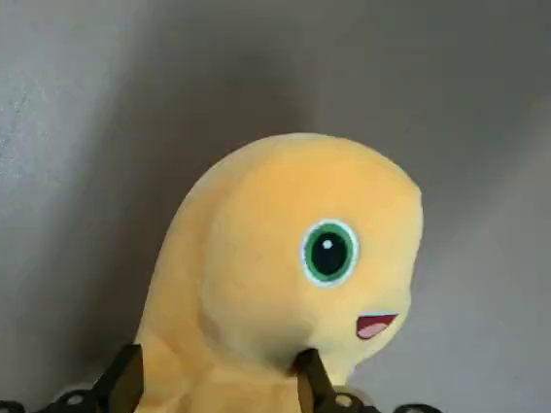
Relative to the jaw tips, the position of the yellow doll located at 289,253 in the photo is higher.
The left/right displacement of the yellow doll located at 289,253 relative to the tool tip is 2.5 cm to the right.
